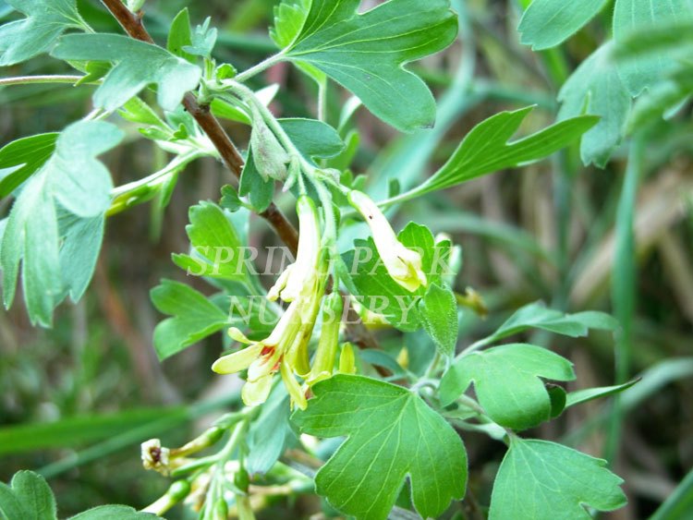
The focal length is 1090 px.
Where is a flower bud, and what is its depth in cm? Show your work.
Position in the image: (327, 339)
Edges: (311, 385), (337, 293)
Size in pixels = √((337 - 311)² + (385 - 293)²) = 96 px
Real size ≈ 1.4 cm
Depth = focal length · real size / size in pixels = 1090 · 1.4 / 96 = 15.9 cm
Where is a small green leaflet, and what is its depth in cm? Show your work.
Position in the image: (501, 151)
Edges: (407, 195), (595, 117)
Size in pixels = √((595 - 407)² + (195 - 117)²) = 204 px
Real size ≈ 3.3 cm
Depth = focal length · real size / size in pixels = 1090 · 3.3 / 204 = 17.6 cm
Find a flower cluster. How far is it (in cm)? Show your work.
Position in the image: (308, 309)
Edges: (245, 402), (383, 215)
Size in pixels = √((383 - 245)² + (402 - 215)²) = 232 px
Real size ≈ 3.3 cm
Depth = focal length · real size / size in pixels = 1090 · 3.3 / 232 = 15.5 cm
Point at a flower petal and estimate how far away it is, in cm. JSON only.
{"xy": [237, 359], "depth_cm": 15.4}
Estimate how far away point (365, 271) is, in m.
0.159
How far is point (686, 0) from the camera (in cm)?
16.7
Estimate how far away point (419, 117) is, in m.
0.161
